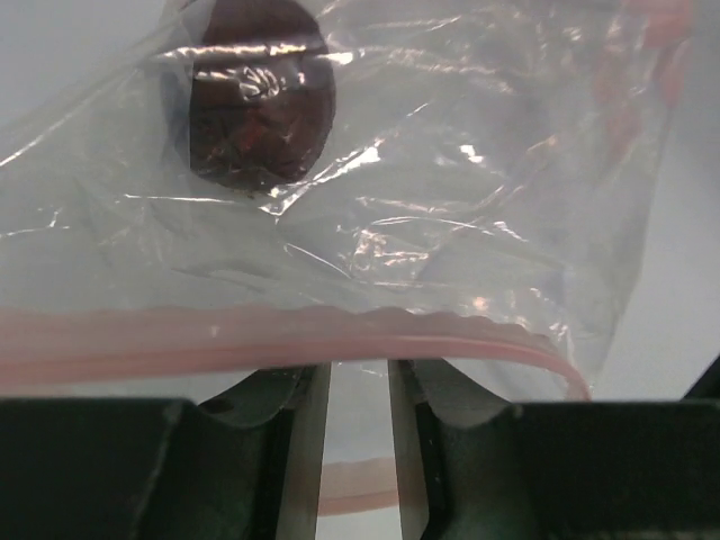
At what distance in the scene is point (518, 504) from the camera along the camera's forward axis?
0.037 meters

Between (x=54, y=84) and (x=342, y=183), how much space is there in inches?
4.99

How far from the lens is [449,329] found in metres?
0.202

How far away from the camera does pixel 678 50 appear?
23.9cm

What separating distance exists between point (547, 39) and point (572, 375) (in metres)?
0.171

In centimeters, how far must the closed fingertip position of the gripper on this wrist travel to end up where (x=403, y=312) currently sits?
5.0

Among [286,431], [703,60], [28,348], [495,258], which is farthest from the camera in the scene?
[703,60]

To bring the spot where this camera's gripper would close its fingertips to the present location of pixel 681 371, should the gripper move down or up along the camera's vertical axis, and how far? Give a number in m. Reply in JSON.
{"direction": "down", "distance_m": 0.037}

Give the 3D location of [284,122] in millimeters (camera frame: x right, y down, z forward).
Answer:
(-29, -54, 158)

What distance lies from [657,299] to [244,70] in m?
0.229

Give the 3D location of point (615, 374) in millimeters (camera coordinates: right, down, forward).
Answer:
(130, 54, 222)

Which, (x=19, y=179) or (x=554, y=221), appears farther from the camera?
(x=554, y=221)

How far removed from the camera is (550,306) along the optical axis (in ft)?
0.711

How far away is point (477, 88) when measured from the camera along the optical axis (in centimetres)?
21.3

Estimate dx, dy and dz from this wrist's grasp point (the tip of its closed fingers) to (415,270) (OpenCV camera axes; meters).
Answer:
(0.026, -0.017, 0.052)

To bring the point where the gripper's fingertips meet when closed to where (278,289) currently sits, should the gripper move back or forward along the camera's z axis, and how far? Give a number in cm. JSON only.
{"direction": "forward", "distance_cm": 3.9}

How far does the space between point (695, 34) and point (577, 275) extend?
0.154 metres

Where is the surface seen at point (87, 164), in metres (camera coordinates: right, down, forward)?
(-0.116, -0.044, 0.182)

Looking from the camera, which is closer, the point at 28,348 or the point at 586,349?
the point at 28,348

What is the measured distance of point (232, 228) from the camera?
18.8 cm

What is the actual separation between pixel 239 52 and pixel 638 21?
21.8cm

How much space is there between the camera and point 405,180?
20.3 centimetres

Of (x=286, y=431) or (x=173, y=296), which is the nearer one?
(x=286, y=431)

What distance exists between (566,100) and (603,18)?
51 millimetres

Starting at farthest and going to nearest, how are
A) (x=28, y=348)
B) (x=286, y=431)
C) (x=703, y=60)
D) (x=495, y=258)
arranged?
1. (x=703, y=60)
2. (x=495, y=258)
3. (x=28, y=348)
4. (x=286, y=431)

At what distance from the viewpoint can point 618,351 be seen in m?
0.223

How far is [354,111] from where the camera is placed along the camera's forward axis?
20.2cm
